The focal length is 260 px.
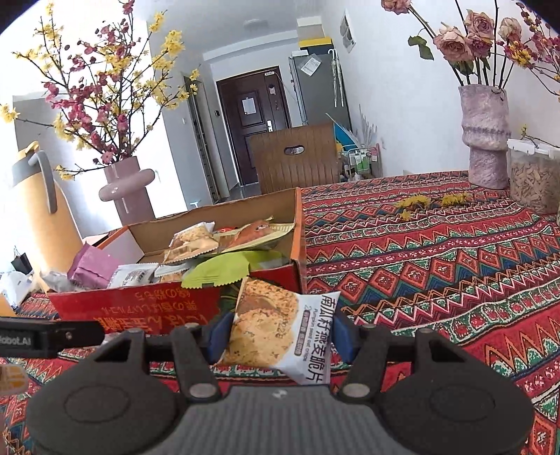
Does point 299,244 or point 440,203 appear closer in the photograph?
point 299,244

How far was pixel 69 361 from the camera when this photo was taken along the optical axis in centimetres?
21.3

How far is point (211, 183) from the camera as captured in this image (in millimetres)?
3569

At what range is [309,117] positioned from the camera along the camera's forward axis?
106.95 inches

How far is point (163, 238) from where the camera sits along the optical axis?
432 mm

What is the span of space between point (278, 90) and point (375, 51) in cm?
322.7

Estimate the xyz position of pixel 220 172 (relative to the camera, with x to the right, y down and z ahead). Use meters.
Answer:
(-0.904, -1.218, 3.739)

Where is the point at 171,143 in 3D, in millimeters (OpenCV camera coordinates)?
(-1220, -1225, 2556)

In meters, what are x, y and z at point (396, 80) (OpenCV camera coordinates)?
(0.642, -0.959, 1.109)

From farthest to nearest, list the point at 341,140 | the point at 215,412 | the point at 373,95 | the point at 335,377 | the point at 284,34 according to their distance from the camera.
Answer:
the point at 284,34, the point at 341,140, the point at 373,95, the point at 335,377, the point at 215,412

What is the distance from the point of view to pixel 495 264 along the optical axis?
221 mm

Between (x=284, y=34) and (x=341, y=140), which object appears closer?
(x=341, y=140)

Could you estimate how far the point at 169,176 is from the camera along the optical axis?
2.646 m

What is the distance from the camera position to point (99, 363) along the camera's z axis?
5.7 centimetres

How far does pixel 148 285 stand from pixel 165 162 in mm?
2843

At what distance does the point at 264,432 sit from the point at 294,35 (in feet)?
15.716

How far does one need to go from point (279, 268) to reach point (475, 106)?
562 millimetres

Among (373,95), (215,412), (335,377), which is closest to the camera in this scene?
(215,412)

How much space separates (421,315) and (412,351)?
137 millimetres

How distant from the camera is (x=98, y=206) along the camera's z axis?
281.9 centimetres

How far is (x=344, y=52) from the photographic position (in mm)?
1937

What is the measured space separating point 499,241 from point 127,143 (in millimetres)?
727

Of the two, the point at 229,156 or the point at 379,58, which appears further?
the point at 229,156
